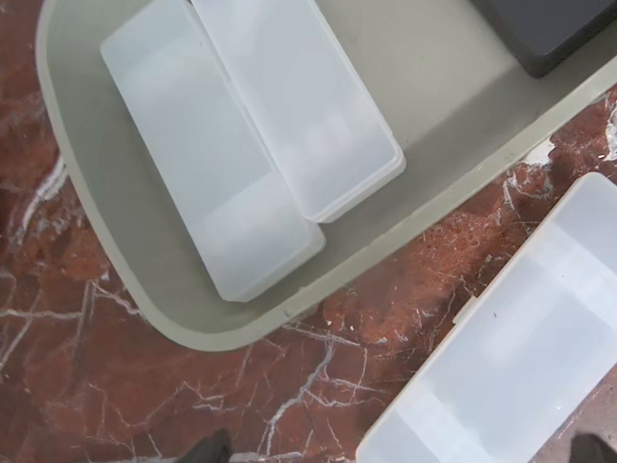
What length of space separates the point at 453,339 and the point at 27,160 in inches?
14.56

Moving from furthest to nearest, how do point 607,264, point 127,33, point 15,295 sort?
point 15,295 → point 127,33 → point 607,264

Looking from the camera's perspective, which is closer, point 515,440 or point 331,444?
point 515,440

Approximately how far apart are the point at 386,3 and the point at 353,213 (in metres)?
0.130

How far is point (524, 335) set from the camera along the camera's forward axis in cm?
19.2

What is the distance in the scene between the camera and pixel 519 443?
190 millimetres

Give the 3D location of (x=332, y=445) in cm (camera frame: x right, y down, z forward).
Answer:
(1.7, 12.4, 26.0)

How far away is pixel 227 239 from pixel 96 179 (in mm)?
85

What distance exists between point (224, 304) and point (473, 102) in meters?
0.190

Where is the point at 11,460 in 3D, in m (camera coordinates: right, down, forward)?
(-0.220, 0.165, 0.376)

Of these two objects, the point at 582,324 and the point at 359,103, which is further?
the point at 359,103

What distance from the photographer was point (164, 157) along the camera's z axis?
0.959 ft

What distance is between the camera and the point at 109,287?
0.347 m

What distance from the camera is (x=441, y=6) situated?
24.3 cm

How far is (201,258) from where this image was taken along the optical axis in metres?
0.291

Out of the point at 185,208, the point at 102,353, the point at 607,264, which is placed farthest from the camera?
the point at 102,353

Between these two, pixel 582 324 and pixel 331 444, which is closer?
pixel 582 324

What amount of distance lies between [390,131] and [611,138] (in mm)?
128

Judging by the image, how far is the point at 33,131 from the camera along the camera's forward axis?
1.292 feet

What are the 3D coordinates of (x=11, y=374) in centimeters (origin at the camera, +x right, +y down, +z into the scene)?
(-22.5, 10.5, 38.3)

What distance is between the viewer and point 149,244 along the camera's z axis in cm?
27.4

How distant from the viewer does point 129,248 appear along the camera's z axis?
264 millimetres

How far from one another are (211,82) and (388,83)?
0.375ft
